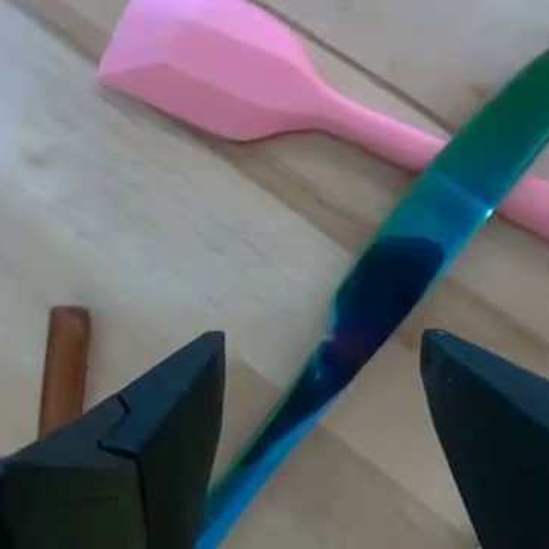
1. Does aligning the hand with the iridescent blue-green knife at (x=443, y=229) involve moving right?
yes
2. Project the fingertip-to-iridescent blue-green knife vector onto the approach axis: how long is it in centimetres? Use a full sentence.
Projected onto the approach axis, the distance from the fingertips to the iridescent blue-green knife comes to 2.9cm.
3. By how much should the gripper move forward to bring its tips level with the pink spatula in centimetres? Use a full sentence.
The gripper's remaining advance to be level with the pink spatula is 5.9cm.
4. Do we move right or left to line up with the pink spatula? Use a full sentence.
To grasp the pink spatula, the jaws have to slide left.
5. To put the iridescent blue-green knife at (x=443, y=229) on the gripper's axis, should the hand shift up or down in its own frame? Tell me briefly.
It's up.
